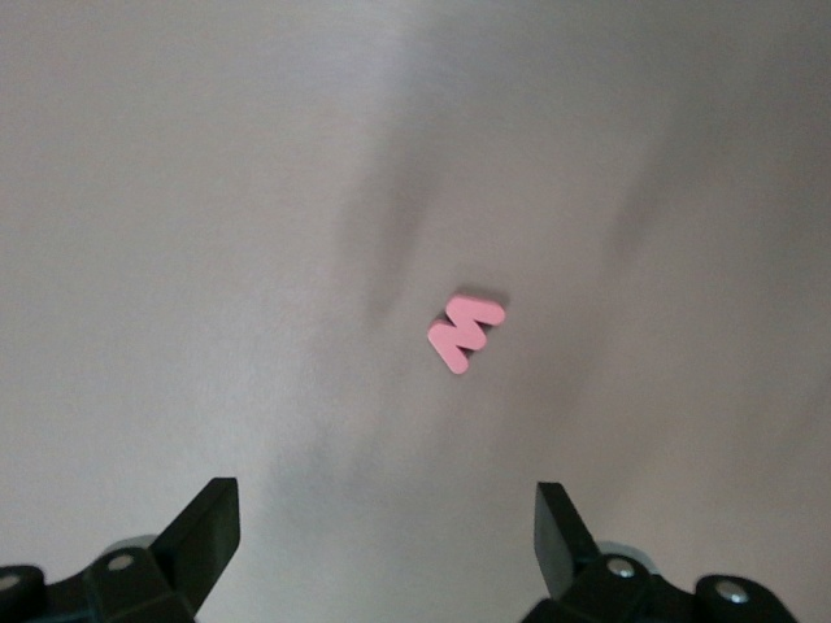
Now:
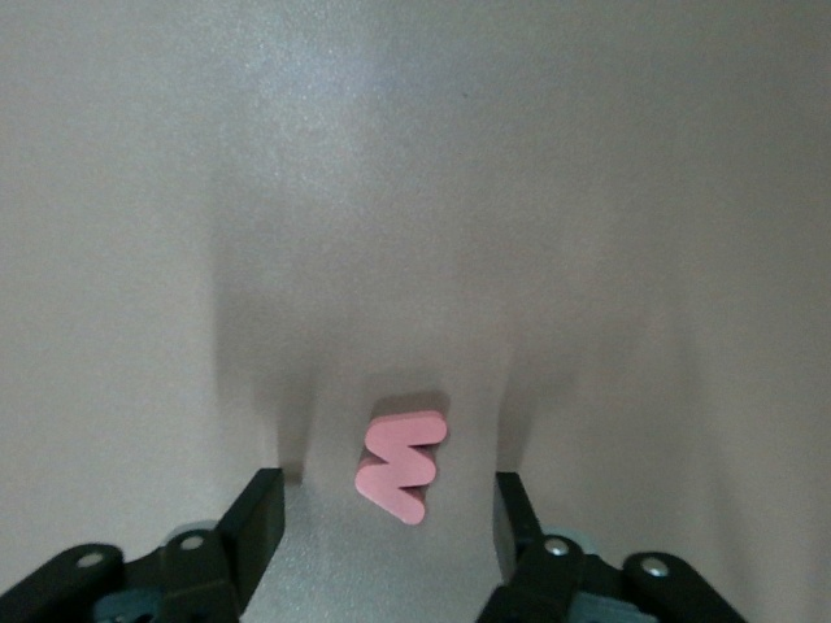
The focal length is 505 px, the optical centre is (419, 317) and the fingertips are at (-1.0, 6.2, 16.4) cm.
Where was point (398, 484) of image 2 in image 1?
[456, 343]
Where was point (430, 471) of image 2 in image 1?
[482, 342]
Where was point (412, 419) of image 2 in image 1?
[482, 303]
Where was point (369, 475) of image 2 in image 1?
[439, 330]
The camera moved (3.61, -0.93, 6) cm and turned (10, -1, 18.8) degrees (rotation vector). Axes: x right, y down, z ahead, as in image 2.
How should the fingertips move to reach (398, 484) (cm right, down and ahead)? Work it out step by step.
In image 1: (456, 343)
Lens distortion: small
Without the rotation = (456, 343) rotated by (-10, 1, -18.8) degrees = (487, 416)
Disparity in x = 487 - 398 = 89 px
Pixels from centre = 487 - 419 = 68 px
Depth = (focal length · move right - pixels from centre · move ahead) / disparity = (505 · 3.61 - 68 · 6) / 89 = (1823.05 - 408) / 89 = 1415.05 / 89 = 15.9 cm
Right of the camera = (x - centre x) · depth / focal length = (398 - 419) · 15.9 / 505 = -0.7 cm
Down from the camera = (y - centre y) · depth / focal length = (484 - 317) · 15.9 / 505 = 5.3 cm
Offset = (right, down, depth) - fingertips = (-0.7, 5.3, 15.9) - (-1.0, 6.2, 16.4) = (0.3, -0.9, -0.5) cm
Would closing now pinch that exact spot? yes
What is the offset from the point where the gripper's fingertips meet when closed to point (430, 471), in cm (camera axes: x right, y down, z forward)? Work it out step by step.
In image 1: (482, 342)
Lens distortion: small
Without the rotation = (482, 342) rotated by (-10, 1, -18.8) degrees = (512, 407)
Disparity in x = 512 - 430 = 82 px
Pixels from centre = 512 - 419 = 93 px
Depth = (focal length · move right - pixels from centre · move ahead) / disparity = (505 · 3.61 - 93 · 6) / 82 = (1823.05 - 558) / 82 = 1265.05 / 82 = 15.4 cm
Right of the camera = (x - centre x) · depth / focal length = (430 - 419) · 15.4 / 505 = 0.3 cm
Down from the camera = (y - centre y) · depth / focal length = (471 - 317) · 15.4 / 505 = 4.7 cm
Offset = (right, down, depth) - fingertips = (0.3, 4.7, 15.4) - (-1.0, 6.2, 16.4) = (1.3, -1.5, -1.0) cm
Would closing now pinch that exact spot? maybe
